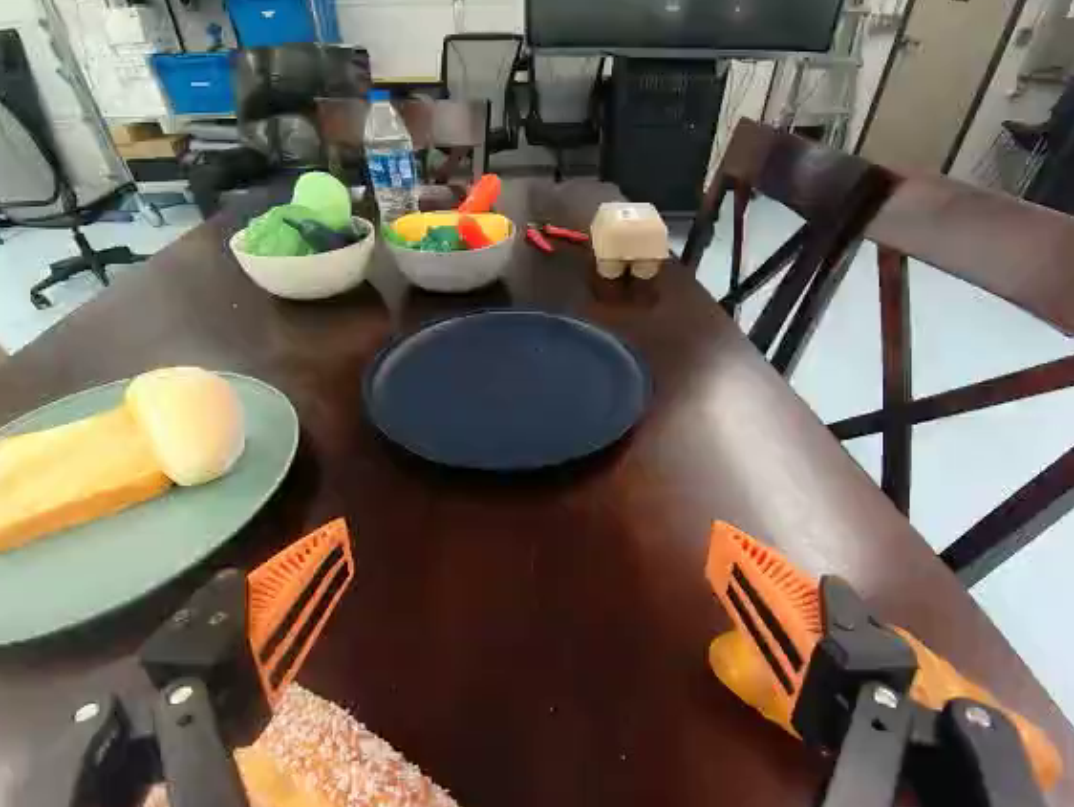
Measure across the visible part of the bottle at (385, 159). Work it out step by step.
True size ≈ 6.1 cm
Opposite edges: (368, 163), (413, 155)
Size in the image = √((413 − 368)² + (163 − 155)²) = 46 px
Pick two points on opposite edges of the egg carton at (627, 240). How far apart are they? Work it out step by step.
True size ≈ 10.1 cm
Opposite edges: (591, 240), (669, 240)
Size in the image = 669 − 591 = 78 px
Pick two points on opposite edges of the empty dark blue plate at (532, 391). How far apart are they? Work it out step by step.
True size ≈ 24.6 cm
Opposite edges: (364, 391), (650, 391)
Size in the image = 650 − 364 = 286 px
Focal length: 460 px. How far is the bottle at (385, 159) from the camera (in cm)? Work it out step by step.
Depth = focal length × true size / size in the image = 460 × 6.1 / 46 = 61.0 cm
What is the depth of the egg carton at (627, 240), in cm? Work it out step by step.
Depth = focal length × true size / size in the image = 460 × 10.1 / 78 = 59.6 cm
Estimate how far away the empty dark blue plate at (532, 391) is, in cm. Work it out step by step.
Depth = focal length × true size / size in the image = 460 × 24.6 / 286 = 39.6 cm
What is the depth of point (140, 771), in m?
0.106
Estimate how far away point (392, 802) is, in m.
0.150
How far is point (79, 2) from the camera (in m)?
2.332
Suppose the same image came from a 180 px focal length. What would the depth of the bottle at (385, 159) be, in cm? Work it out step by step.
Depth = focal length × true size / size in the image = 180 × 6.1 / 46 = 23.9 cm
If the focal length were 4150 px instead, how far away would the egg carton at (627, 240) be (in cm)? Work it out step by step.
Depth = focal length × true size / size in the image = 4150 × 10.1 / 78 = 537.4 cm
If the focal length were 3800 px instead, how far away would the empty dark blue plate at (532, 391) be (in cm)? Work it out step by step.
Depth = focal length × true size / size in the image = 3800 × 24.6 / 286 = 326.9 cm
